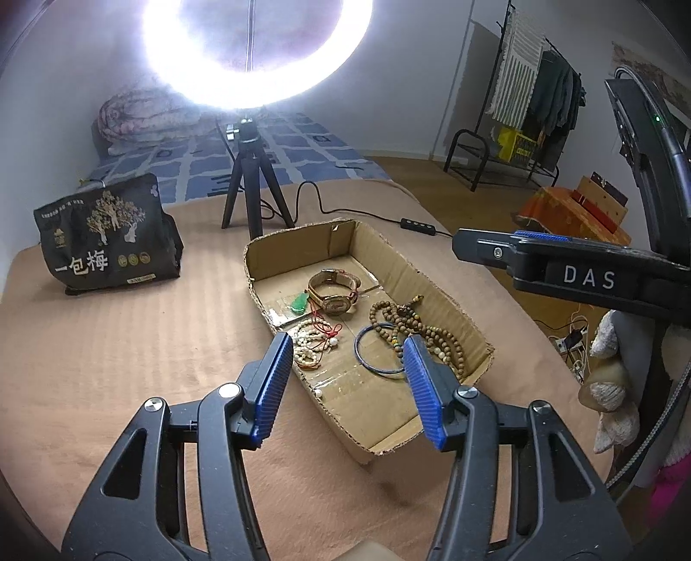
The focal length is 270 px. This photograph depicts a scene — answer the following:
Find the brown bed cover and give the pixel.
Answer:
(108,345)

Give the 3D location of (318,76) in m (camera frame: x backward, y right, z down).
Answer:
(-0.244, -0.032, -0.226)

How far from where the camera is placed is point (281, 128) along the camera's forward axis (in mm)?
987

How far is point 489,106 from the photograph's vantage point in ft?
4.536

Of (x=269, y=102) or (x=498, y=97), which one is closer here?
(x=269, y=102)

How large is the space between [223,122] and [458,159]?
1.968 m

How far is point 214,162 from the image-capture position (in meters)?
0.654

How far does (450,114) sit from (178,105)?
6.298ft

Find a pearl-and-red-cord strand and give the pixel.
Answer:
(313,343)

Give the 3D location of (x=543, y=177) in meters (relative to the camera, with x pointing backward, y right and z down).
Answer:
(-2.325, 2.302, -1.110)

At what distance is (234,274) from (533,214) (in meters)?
1.678

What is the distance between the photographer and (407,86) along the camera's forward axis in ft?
4.877

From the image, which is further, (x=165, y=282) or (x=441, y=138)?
(x=441, y=138)

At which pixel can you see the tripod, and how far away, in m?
(252, 190), 0.318 m

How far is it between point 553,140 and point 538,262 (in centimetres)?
260.1

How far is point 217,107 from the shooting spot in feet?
0.825

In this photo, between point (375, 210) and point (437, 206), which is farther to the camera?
point (437, 206)

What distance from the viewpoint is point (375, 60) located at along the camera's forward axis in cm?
127.7

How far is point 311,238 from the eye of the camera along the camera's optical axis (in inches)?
13.78

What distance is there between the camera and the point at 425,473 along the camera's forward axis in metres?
0.191
